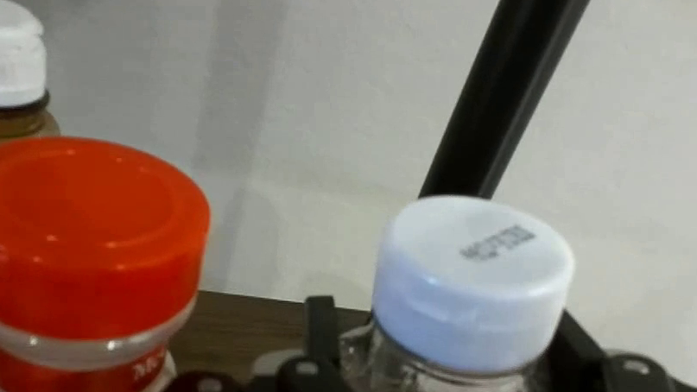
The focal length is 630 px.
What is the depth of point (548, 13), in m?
0.224
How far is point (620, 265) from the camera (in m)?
0.505
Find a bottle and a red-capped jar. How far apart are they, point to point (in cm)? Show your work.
Bottle: pixel (444, 364), depth ≈ 14.0 cm
Red-capped jar: pixel (76, 216), depth ≈ 12.8 cm
Gap across the image ≈ 8.3 cm
Depth gap = 14.0 - 12.8 = 1.2 cm
Straight-line distance = sqrt(gap across the image^2 + depth gap^2) = sqrt(8.3^2 + 1.2^2) = 8.4 cm
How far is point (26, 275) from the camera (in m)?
0.118
